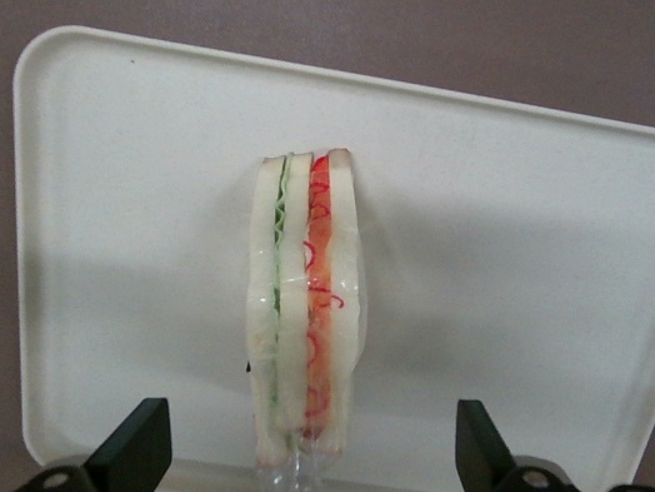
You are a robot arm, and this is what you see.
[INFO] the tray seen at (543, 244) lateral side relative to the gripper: right
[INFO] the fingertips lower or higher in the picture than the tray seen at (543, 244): lower
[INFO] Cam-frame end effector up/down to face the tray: up
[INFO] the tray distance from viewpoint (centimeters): 27.3
